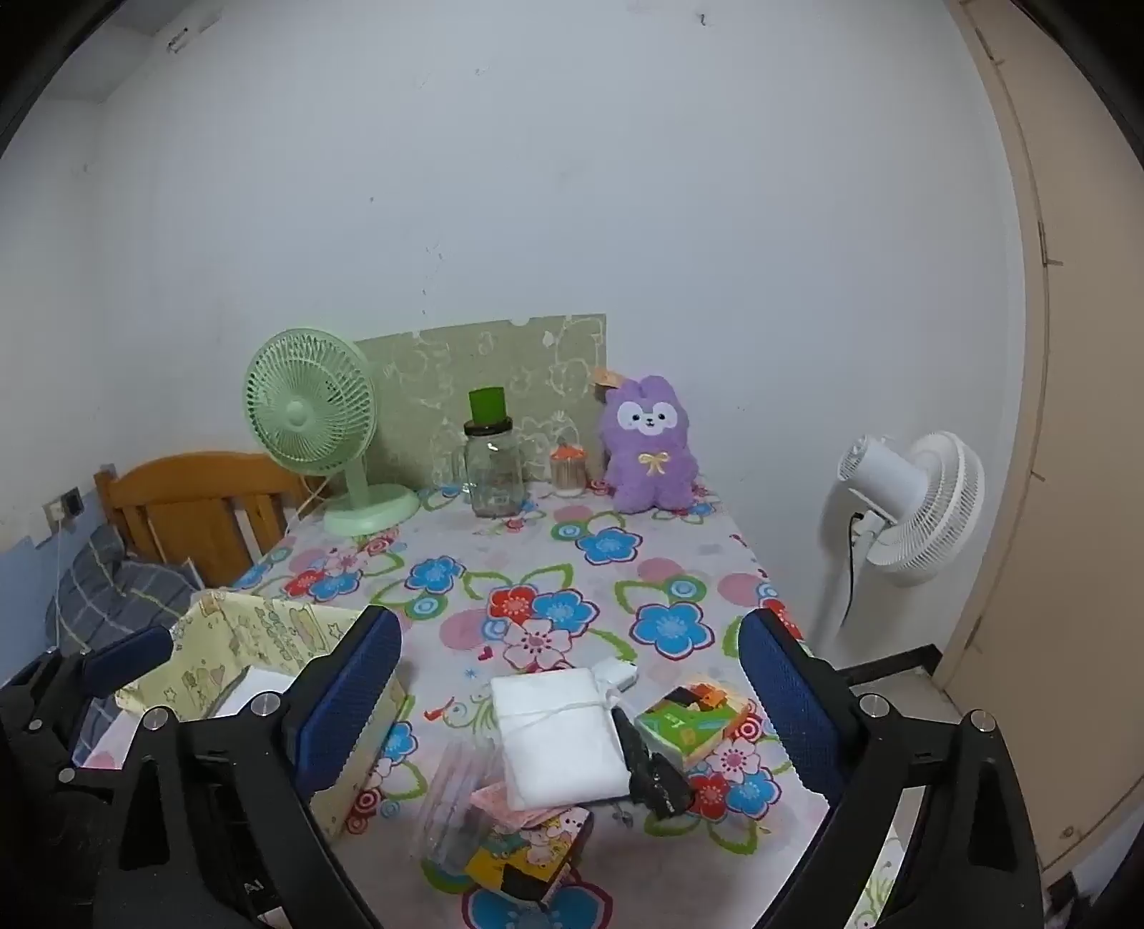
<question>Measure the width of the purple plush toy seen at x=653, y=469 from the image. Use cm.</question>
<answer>About 12.1 cm across.</answer>
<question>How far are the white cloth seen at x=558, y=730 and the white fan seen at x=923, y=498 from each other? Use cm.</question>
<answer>Close to 69.5 cm.</answer>
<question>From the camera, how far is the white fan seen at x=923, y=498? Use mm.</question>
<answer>558 mm from the camera.</answer>
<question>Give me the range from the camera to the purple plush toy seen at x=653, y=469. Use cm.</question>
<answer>The depth is 62.2 cm.</answer>
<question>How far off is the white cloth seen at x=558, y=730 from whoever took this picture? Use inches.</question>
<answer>8.9 in from the camera.</answer>
